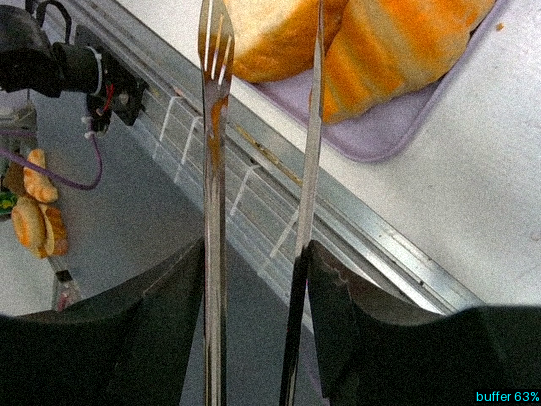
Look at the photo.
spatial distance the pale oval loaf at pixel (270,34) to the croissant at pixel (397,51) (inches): 3.4
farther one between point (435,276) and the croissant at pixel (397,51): point (435,276)
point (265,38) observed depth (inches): 9.1
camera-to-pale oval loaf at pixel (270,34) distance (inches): 8.9
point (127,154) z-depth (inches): 19.2
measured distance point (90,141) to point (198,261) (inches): 20.9
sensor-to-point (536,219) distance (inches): 7.7
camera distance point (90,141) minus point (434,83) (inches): 13.5
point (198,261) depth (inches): 5.1
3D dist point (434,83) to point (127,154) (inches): 16.6
